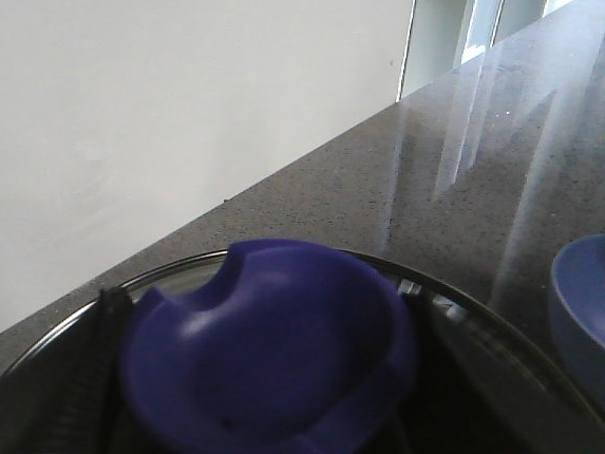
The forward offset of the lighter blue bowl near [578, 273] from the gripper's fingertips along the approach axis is 8.3 inches.
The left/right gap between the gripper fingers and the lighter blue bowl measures 8.4 inches to the right.
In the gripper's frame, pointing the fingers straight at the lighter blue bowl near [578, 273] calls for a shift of 8.4 inches to the right and 4.4 inches down.
